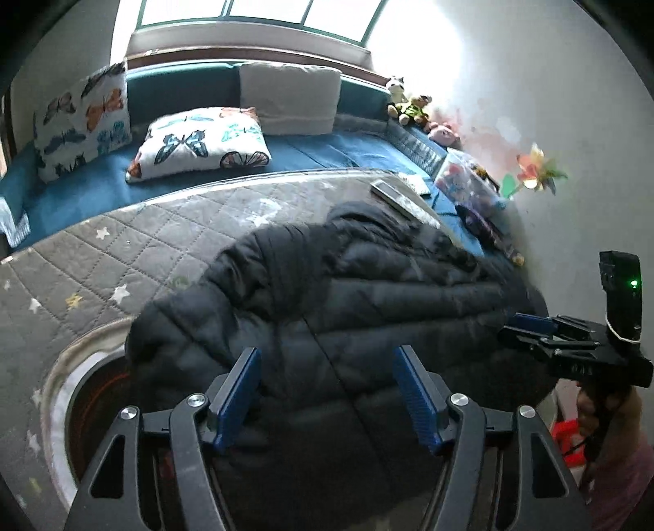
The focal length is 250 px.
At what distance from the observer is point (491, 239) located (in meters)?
1.238

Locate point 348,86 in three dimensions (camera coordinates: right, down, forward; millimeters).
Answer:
(170, -1470, 1449)

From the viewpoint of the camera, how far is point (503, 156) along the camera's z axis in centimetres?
137.7

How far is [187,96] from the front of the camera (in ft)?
3.367

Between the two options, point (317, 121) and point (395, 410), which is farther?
point (317, 121)

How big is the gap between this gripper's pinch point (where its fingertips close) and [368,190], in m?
0.475

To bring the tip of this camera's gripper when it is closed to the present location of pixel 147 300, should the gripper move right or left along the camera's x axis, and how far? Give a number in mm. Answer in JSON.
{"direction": "left", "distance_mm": 199}

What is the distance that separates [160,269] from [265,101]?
1.494 metres

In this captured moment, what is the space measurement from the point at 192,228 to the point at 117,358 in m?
0.202

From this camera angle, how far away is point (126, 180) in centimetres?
77.6

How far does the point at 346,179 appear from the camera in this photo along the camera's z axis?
1.752 ft

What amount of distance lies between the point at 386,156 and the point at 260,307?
1.672 metres

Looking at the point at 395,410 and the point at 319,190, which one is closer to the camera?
the point at 395,410

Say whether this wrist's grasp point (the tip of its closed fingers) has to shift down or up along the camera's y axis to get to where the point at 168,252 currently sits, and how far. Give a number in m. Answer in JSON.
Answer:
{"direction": "up", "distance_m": 0.074}

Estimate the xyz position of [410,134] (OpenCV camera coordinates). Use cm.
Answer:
(65.8, -116.4, 163.4)

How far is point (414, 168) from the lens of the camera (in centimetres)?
161.5

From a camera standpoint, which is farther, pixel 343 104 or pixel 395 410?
pixel 343 104

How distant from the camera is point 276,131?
1.366m

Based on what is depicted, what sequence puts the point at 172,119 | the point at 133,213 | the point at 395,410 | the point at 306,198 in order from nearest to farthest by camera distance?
1. the point at 395,410
2. the point at 133,213
3. the point at 306,198
4. the point at 172,119

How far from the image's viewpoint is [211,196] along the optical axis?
378 mm

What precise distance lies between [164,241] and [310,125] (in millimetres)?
1546

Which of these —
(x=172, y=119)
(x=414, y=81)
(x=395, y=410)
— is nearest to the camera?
(x=395, y=410)

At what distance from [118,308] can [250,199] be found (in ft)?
0.918

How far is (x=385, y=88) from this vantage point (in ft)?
5.624

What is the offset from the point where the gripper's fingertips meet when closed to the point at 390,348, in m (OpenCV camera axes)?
(0.063, 0.028, 0.104)

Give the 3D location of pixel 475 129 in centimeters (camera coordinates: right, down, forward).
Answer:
(120.1, -124.4, 148.3)

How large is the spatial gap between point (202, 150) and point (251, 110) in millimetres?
549
